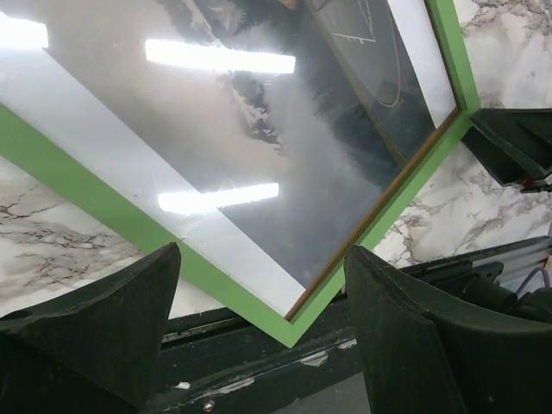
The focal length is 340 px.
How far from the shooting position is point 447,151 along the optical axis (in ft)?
1.220

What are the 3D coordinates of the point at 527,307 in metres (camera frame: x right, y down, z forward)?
(0.318, 0.123, 0.426)

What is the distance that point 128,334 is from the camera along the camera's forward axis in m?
0.097

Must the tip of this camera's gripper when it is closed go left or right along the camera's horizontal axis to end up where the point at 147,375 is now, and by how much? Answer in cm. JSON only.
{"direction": "left", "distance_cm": 3.7}

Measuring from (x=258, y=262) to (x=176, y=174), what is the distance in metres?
0.111

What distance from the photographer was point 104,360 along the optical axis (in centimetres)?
8.4

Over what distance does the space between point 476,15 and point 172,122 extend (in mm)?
342

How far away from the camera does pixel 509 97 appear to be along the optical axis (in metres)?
0.435

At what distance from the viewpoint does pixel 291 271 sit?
1.073ft

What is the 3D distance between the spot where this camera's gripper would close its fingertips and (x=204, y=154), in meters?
0.124

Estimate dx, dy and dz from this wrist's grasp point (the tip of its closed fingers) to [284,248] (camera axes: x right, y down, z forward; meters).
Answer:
(0.012, 0.016, 0.165)

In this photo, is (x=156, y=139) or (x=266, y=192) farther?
(x=266, y=192)

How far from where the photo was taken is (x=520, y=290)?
661 mm

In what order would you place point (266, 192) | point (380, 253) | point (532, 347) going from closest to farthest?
point (532, 347)
point (266, 192)
point (380, 253)

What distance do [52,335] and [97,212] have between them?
172 mm

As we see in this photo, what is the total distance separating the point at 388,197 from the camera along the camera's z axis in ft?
1.182

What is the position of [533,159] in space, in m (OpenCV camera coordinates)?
(0.227, -0.045, 0.297)

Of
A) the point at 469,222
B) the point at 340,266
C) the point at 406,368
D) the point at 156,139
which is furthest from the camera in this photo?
the point at 469,222

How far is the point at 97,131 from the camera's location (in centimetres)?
20.7

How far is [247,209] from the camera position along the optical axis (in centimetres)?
28.0

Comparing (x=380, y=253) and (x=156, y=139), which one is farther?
(x=380, y=253)

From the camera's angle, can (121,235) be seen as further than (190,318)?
No

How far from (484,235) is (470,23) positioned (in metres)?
0.310

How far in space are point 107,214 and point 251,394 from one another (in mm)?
244

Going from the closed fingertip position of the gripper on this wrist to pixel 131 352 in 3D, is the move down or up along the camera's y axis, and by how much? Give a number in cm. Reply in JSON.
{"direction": "down", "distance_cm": 2.3}

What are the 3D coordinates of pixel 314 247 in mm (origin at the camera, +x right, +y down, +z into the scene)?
(36, 36, 333)

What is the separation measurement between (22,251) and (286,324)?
0.742ft
